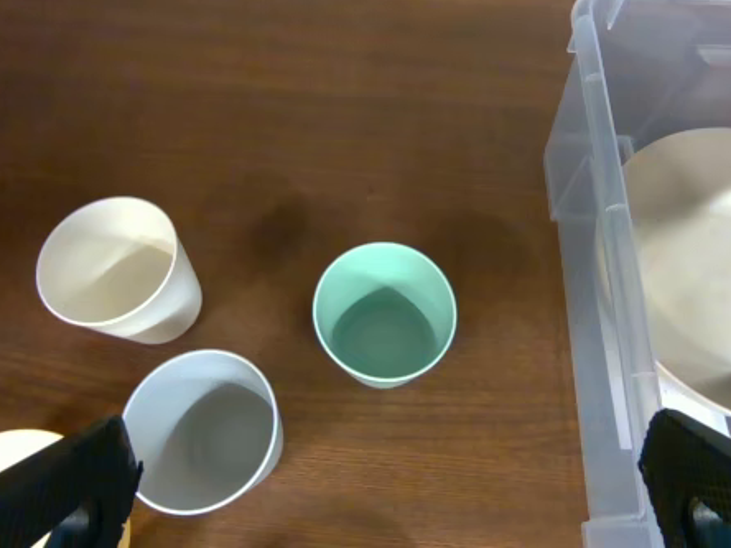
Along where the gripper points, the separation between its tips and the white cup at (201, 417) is nineteen centimetres.
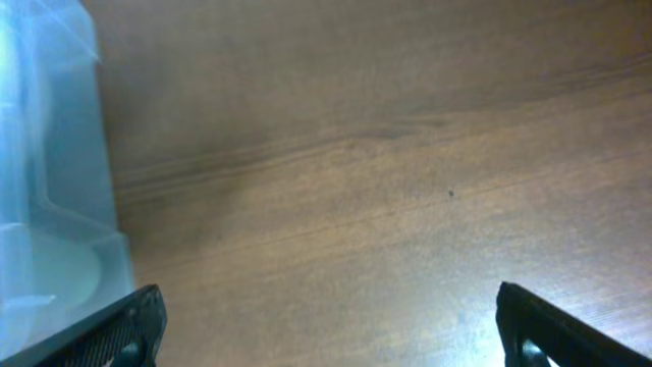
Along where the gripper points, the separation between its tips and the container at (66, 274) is twelve centimetres.
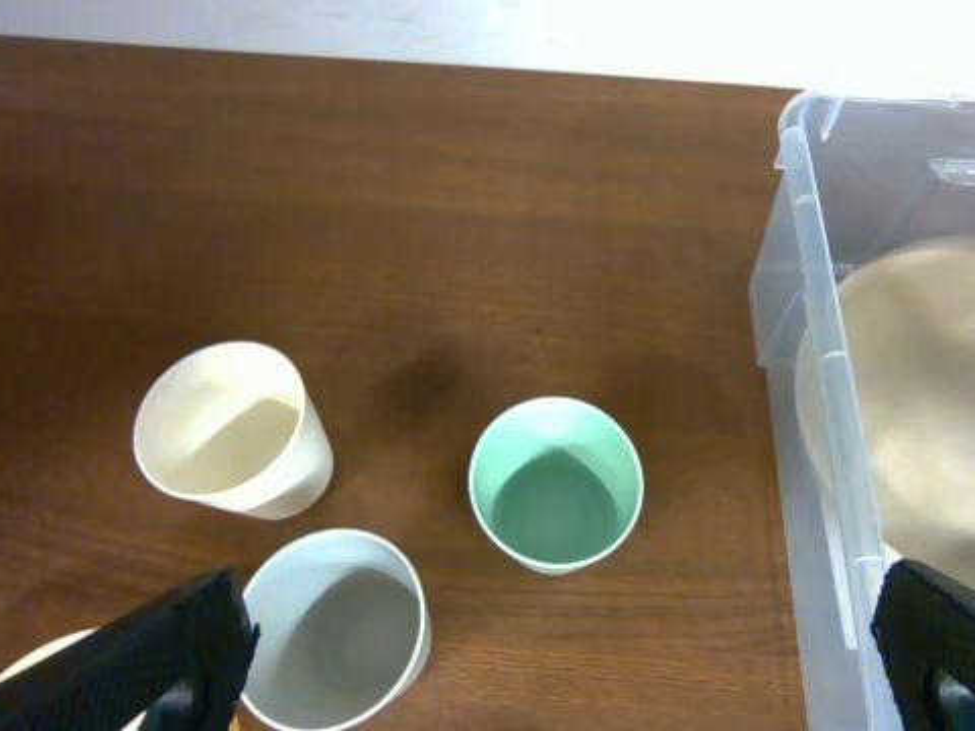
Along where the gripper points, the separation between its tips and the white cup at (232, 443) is twenty-two centimetres.
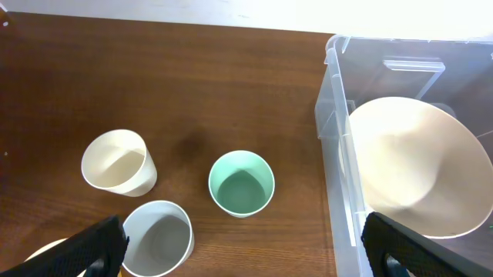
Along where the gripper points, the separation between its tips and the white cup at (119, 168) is twenty-two centimetres.
